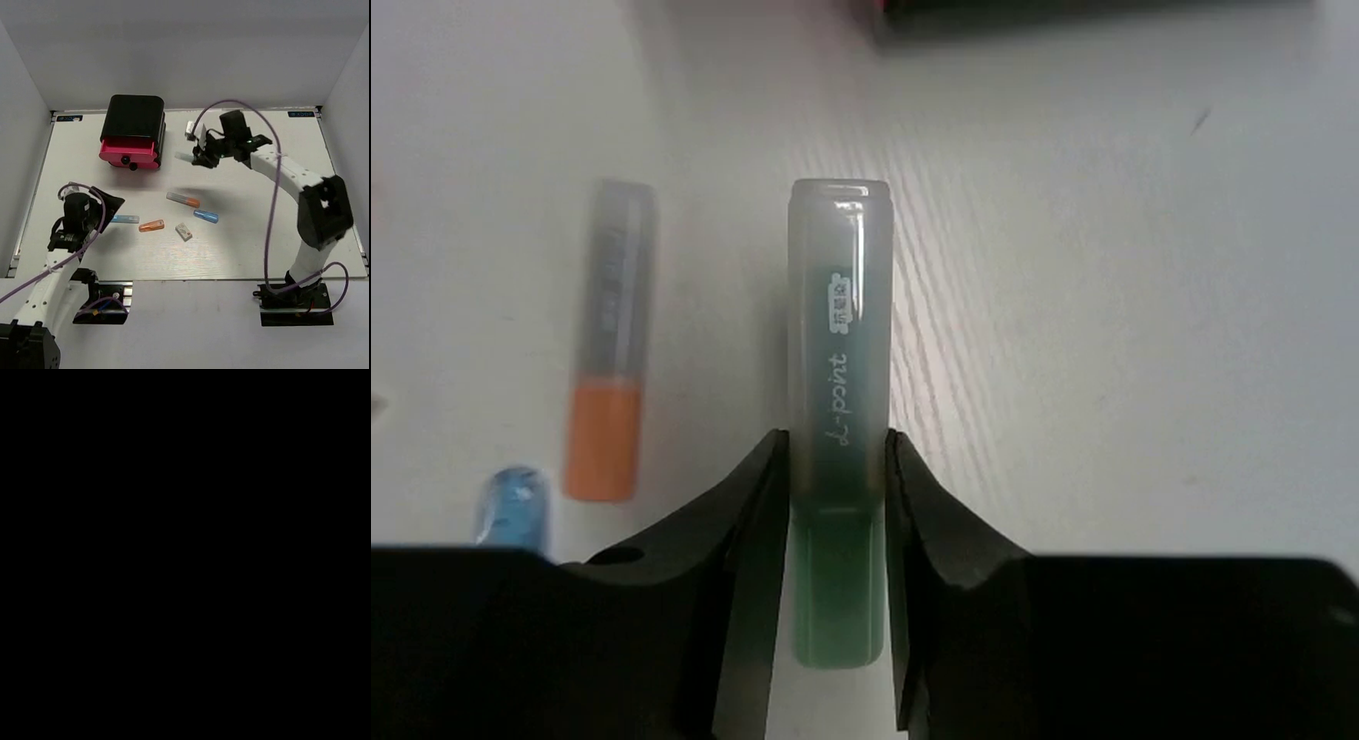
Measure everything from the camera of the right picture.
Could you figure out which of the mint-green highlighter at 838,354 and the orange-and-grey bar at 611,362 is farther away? orange-and-grey bar
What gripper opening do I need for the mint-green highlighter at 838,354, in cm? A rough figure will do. 2
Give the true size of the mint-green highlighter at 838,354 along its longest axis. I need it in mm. 114
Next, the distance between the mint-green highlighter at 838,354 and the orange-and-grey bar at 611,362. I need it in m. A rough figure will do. 0.12
